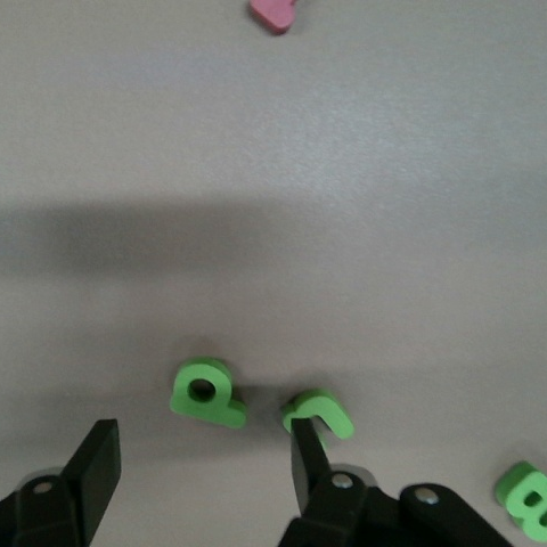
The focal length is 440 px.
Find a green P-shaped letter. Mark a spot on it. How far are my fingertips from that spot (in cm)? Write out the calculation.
Where the fingertips would meet: pixel (204, 435), depth ≈ 16.4 cm
Green P-shaped letter: pixel (202, 388), depth ≈ 18.5 cm
Forward = object depth - fingertip depth = 18.5 - 16.4 = 2.1 cm
Right of the fingertips ≈ -0.2 cm
Down from the fingertips ≈ -1.2 cm
Distance = sqrt(forward^2 + right^2 + down^2) = sqrt(2.1^2 + (-0.2)^2 + (-1.2)^2) = 2.4 cm
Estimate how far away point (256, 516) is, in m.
0.195
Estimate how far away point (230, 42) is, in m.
0.163
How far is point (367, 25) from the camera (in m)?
0.161
